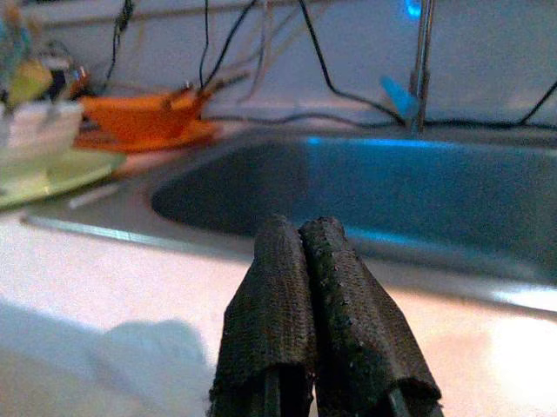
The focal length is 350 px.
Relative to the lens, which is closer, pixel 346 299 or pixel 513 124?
pixel 346 299

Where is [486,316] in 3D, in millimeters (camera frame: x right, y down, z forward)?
(85, 45, 140)

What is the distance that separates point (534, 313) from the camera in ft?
0.46

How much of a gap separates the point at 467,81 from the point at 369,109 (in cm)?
14.4

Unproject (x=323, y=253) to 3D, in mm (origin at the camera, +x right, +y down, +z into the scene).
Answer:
(10, 11, 76)

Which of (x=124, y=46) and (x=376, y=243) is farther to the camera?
(x=124, y=46)

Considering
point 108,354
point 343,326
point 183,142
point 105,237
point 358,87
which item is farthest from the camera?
point 358,87

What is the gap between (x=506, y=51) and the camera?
1.561 ft

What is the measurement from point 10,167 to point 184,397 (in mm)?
250

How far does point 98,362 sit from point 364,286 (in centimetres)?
13.2

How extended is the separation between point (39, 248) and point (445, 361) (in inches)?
9.09

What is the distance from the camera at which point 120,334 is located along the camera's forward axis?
0.485 ft

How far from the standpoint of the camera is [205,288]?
17.1 centimetres

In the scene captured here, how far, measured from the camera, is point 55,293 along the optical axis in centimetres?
17.5

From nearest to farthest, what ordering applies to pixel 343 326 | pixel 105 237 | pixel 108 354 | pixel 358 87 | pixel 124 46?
1. pixel 343 326
2. pixel 108 354
3. pixel 105 237
4. pixel 358 87
5. pixel 124 46

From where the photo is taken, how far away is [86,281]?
0.18 m

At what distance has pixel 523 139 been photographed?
1.480ft

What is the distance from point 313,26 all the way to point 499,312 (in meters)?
0.52

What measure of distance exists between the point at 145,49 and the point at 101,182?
0.46 meters

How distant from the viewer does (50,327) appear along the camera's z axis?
0.16 m

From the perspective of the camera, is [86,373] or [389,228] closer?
[86,373]

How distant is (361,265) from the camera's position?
0.246 ft

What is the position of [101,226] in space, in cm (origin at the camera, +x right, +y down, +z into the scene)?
(-12.2, 1.5, 24.3)
